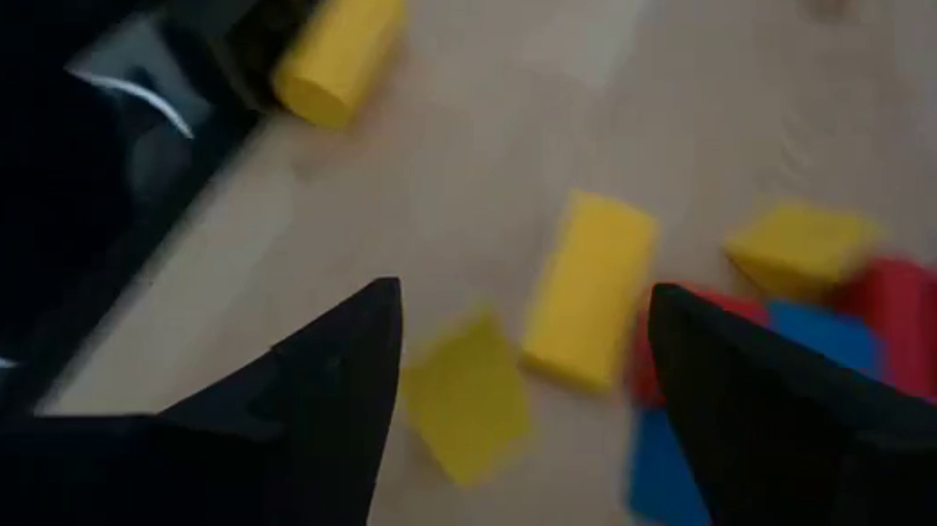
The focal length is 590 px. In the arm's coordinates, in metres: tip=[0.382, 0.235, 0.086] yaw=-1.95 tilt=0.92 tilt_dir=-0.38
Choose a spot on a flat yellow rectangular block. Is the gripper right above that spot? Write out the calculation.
Flat yellow rectangular block: pixel (580, 289)
Spot straight below the gripper: (507, 385)
Error right in the picture ~ 0.024 m
Error up in the picture ~ 0.033 m
Picture right, in the arm's axes = (cos(yaw), sin(yaw)) = (cos(-1.95), sin(-1.95)) = (-0.370, -0.929)
Picture up, in the arm's axes = (-sin(yaw), cos(yaw)) = (0.929, -0.370)
Move = error right * picture right + error up * picture up = 0.024 * (-0.370, -0.929) + 0.033 * (0.929, -0.370) = (0.022, -0.035) m
Target = tip + move = (0.382, 0.235) + (0.022, -0.035) = (0.404, 0.200) m
Distance to move = sqrt(0.022**2 + (-0.035)**2) = 0.041 m
Lined up (within 0.02 m)? 0.041 >= 0.02, so no
